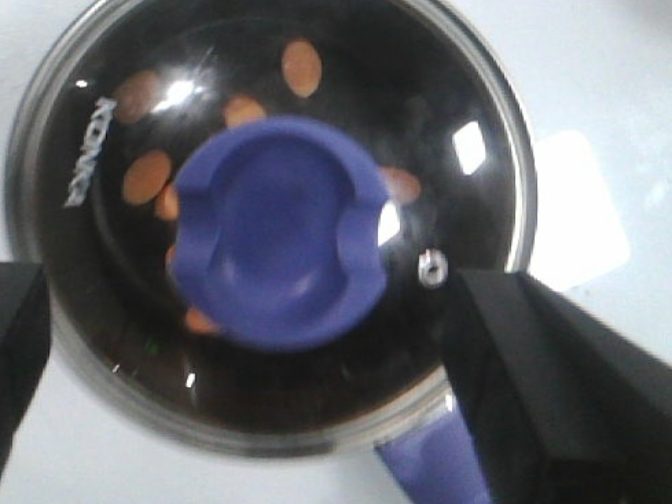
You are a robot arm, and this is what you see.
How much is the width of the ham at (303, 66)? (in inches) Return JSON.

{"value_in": 0.7}

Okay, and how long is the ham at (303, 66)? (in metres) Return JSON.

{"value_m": 0.026}

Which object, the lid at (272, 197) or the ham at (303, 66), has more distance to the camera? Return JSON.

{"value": "ham"}

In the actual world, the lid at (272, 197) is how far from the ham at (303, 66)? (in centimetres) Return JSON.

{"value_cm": 13.4}

